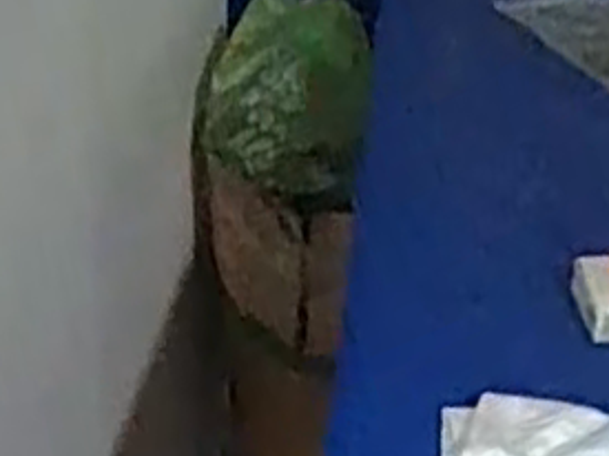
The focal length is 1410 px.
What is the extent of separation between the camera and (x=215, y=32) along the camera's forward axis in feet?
4.87

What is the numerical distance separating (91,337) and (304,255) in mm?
359

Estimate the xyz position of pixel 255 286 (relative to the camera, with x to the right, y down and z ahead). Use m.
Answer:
(-0.048, 0.058, 1.384)

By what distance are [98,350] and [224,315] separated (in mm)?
419

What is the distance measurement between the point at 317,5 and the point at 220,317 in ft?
1.12

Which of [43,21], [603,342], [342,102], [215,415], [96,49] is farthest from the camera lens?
[215,415]

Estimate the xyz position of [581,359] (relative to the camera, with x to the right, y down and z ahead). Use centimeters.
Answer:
(14.4, 6.9, 73.8)

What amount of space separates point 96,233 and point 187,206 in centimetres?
24.0

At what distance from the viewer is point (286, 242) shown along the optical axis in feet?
4.35

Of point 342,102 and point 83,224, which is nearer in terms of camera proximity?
point 83,224

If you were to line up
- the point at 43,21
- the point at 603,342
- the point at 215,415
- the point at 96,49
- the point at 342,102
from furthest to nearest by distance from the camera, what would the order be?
the point at 215,415, the point at 342,102, the point at 96,49, the point at 43,21, the point at 603,342

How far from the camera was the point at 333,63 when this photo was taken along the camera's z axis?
1339 mm

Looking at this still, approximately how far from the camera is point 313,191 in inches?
50.65

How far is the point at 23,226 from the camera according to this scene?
2.870ft

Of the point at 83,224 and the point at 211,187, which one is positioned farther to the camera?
the point at 211,187

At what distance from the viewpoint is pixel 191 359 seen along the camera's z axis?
1.50m

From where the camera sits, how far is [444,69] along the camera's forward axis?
1.05 metres

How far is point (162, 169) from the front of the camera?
1.20 meters

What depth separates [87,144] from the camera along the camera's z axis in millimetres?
986

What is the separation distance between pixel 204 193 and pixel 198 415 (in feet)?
0.95

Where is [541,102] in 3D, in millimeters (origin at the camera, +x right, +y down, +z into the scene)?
(170, -89, 1022)

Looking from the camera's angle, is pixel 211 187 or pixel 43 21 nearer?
pixel 43 21

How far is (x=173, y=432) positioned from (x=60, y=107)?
2.276ft
